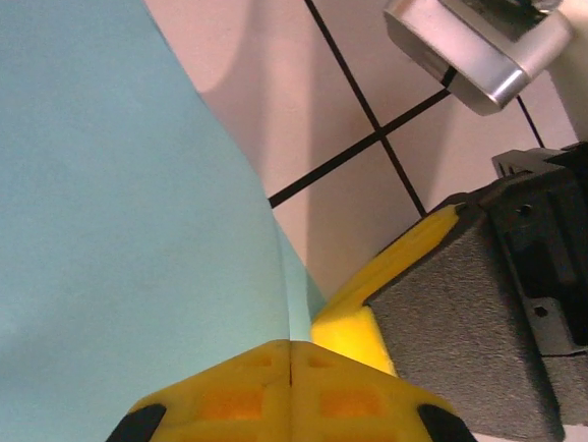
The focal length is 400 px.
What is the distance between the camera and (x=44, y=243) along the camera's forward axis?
0.355 ft

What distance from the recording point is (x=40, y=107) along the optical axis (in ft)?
0.37

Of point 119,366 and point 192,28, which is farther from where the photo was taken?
point 192,28

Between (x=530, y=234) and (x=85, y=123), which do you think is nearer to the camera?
(x=530, y=234)

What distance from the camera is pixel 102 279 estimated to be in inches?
4.49

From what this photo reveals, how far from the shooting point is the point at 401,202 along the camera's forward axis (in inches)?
6.75

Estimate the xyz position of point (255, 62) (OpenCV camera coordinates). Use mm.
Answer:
(-14, -58, 147)

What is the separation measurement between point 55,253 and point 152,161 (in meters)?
0.04

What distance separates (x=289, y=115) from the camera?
15.1 centimetres

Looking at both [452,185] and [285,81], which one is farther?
[452,185]

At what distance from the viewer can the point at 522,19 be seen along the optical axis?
90mm

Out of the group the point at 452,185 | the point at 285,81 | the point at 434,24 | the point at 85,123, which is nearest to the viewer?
the point at 434,24

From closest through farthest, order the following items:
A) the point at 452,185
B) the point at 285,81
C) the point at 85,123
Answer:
the point at 85,123
the point at 285,81
the point at 452,185

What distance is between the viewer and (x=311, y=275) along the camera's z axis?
147mm

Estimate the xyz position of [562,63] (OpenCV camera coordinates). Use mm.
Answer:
(65, -38, 98)

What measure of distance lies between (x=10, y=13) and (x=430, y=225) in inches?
5.54

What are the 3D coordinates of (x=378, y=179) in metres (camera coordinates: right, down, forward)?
(0.035, -0.017, 0.167)

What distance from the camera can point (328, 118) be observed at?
15.9cm

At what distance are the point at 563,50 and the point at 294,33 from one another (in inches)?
3.74

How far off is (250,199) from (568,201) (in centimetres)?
9.0

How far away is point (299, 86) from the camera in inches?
6.08

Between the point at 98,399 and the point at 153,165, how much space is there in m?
0.07

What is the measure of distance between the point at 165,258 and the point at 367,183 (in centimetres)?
8.5
